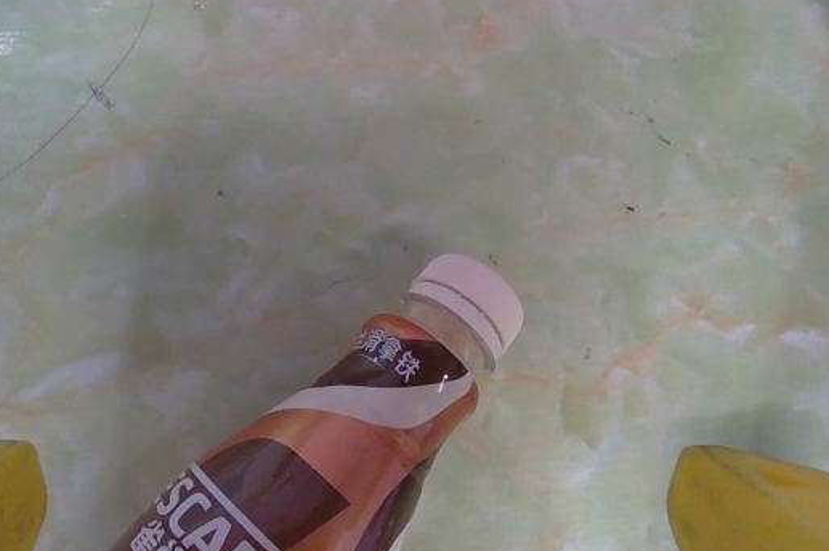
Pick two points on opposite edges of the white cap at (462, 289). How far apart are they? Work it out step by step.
Physical size ≈ 3.1 cm
Edges: (429, 263), (517, 332)
Apparent size = √((517 − 429)² + (332 − 263)²) = 112 px
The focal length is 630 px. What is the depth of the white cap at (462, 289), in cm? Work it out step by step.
Distance from the camera = focal length × physical size ÷ apparent size = 630 × 3.1 ÷ 112 = 17.4 cm
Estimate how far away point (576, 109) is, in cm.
22.1
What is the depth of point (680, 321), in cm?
20.7
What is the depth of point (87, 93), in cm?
20.3
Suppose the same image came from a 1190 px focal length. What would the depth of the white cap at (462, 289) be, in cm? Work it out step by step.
Distance from the camera = focal length × physical size ÷ apparent size = 1190 × 3.1 ÷ 112 = 32.9 cm
